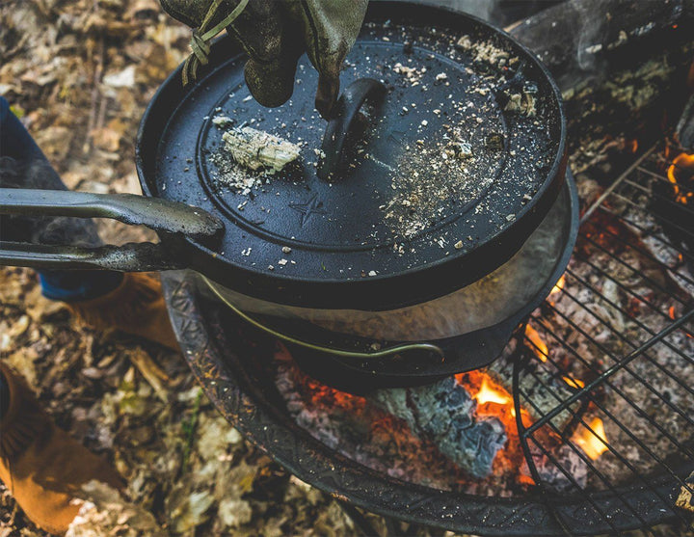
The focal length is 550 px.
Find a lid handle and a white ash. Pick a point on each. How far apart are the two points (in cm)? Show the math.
Lid handle: at (346, 121), depth: about 37.5 cm
White ash: at (259, 149), depth: about 39.4 cm
Gap across the image: about 6.4 cm
Depth gap = 39.4 - 37.5 = 1.9 cm
Distance = sqrt(gap across the image^2 + depth gap^2) = sqrt(6.4^2 + 1.9^2) = 6.7 cm
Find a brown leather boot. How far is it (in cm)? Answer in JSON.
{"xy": [131, 309], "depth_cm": 69.1}
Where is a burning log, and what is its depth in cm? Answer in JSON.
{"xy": [447, 422], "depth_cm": 51.4}
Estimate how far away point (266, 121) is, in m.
0.42
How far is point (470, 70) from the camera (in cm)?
43.8
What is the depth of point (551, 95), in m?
0.41
